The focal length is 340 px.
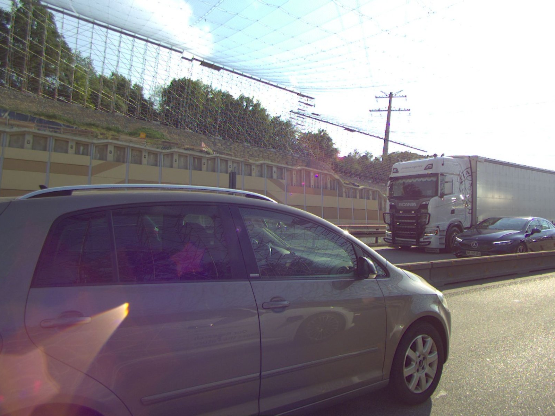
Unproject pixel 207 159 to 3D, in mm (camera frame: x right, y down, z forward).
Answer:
(-12313, -7991, 58859)

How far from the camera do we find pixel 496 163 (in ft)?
53.7

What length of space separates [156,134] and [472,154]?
202 ft

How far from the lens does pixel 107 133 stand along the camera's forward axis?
166 ft

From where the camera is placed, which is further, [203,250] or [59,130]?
[59,130]

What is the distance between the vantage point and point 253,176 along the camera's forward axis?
63.3 m

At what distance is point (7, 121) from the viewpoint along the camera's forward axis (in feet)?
144

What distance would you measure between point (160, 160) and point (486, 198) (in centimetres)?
4733

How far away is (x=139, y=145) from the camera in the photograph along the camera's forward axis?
51529 mm

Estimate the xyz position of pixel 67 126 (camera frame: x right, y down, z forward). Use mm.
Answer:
(-30121, -11295, 47732)

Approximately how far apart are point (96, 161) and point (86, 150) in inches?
82.8

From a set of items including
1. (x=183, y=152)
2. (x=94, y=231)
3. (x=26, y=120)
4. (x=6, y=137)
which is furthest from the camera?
(x=183, y=152)

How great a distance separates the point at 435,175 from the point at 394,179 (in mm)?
1768

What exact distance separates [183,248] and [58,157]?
167 feet

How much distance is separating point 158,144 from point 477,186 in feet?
161

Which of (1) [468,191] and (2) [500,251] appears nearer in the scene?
(2) [500,251]

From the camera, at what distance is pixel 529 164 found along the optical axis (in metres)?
18.6

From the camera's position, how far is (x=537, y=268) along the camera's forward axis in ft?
32.2

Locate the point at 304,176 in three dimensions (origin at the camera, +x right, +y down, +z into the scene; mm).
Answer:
(5560, -6443, 72435)

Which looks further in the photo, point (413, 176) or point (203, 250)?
point (413, 176)

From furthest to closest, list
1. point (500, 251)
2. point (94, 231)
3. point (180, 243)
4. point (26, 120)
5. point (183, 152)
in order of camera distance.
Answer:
point (183, 152) → point (26, 120) → point (500, 251) → point (180, 243) → point (94, 231)

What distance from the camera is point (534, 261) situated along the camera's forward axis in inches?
403

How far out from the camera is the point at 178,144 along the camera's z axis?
188 ft
